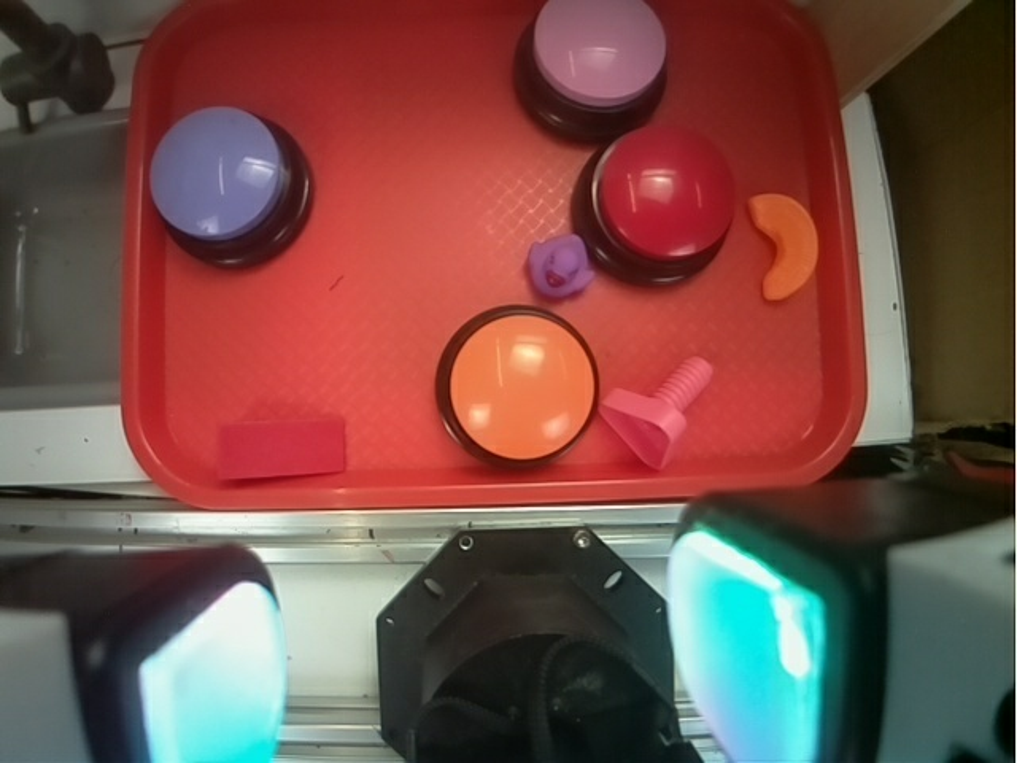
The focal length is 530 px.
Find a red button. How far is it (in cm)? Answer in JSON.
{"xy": [665, 183], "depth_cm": 26.5}
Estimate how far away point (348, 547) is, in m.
0.286
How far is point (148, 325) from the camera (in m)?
0.286
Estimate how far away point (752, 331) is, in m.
0.296
